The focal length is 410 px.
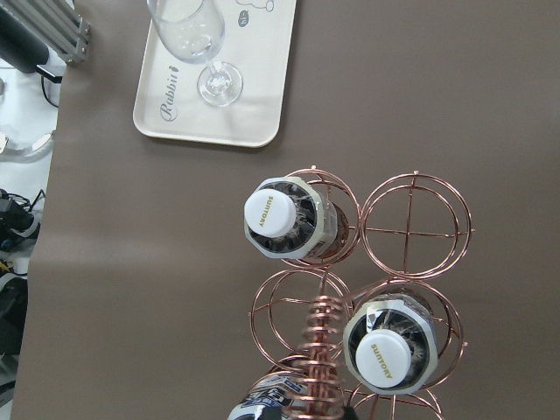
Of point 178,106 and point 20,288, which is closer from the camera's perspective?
point 178,106

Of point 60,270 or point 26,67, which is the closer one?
point 60,270

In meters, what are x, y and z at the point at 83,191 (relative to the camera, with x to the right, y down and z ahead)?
(-0.294, -0.032, 0.607)

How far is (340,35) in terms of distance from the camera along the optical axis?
2.008 ft

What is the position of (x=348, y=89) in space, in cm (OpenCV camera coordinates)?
(10.0, -18.0, 59.8)

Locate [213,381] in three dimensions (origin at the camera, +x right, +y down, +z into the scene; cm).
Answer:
(-9.1, 22.9, 55.0)

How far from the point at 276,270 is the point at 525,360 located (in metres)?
0.341

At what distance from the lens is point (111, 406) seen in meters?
0.555

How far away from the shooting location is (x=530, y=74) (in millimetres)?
578

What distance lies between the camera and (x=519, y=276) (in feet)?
1.765

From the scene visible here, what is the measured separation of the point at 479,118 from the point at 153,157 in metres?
0.473

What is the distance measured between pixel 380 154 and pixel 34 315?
0.546m

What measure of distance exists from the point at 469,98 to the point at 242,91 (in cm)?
32.8

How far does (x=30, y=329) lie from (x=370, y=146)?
55.3cm

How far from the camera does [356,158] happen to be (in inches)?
22.88

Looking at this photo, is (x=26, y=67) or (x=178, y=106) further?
(x=26, y=67)

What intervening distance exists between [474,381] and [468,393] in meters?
0.016

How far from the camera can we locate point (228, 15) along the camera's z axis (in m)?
0.631

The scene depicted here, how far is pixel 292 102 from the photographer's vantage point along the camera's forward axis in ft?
1.975

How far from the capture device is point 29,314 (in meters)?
0.584

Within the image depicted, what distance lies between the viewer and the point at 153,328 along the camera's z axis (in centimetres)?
56.7

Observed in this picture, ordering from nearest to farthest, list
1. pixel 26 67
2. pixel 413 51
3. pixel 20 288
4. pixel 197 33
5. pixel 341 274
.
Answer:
1. pixel 197 33
2. pixel 341 274
3. pixel 413 51
4. pixel 20 288
5. pixel 26 67

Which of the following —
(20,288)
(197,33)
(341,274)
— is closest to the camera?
(197,33)
